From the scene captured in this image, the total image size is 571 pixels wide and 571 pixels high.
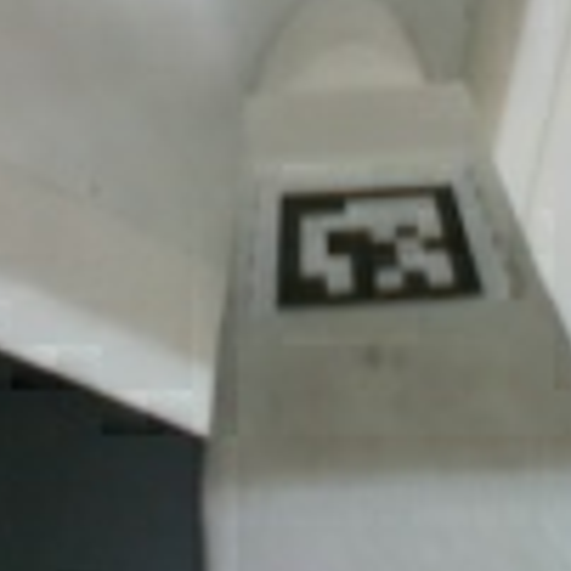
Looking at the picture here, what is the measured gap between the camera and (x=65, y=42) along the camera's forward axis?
0.518 ft

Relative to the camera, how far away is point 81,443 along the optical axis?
0.18 meters

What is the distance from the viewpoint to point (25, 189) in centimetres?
15.9

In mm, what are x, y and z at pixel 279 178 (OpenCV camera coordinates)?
(-1, -7, 110)

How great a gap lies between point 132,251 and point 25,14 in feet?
0.10

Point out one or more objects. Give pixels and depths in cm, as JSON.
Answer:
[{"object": "leg", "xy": [387, 426], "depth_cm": 7.3}]

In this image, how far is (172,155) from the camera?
6.40 inches

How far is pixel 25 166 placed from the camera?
6.39 inches

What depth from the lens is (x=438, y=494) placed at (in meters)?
0.07

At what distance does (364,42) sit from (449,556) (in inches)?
3.73

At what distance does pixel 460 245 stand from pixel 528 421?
0.02 metres

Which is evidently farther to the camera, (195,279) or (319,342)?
(195,279)

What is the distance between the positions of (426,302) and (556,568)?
2.2 centimetres

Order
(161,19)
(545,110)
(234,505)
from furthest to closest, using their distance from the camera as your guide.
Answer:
1. (161,19)
2. (545,110)
3. (234,505)

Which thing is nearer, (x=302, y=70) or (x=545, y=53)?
(x=545, y=53)

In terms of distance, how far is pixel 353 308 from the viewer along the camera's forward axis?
87 millimetres

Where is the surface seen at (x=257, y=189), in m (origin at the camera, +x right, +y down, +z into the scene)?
(-0.003, -0.007, 0.108)

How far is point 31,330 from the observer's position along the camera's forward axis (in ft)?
0.46
